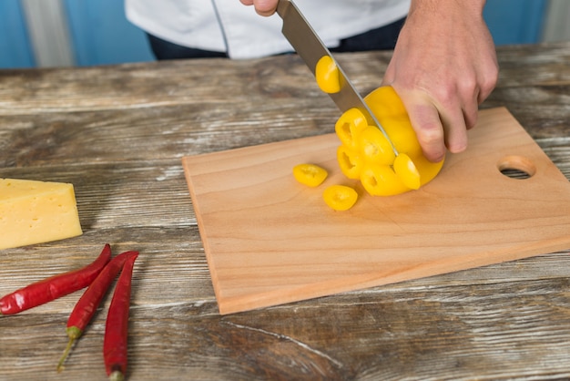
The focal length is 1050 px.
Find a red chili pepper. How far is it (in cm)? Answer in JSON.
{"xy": [92, 301], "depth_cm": 94.9}
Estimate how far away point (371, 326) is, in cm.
94.1
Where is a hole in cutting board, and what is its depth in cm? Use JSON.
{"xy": [516, 167], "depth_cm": 113.8}
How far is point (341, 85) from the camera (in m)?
1.074
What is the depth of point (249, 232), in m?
1.029
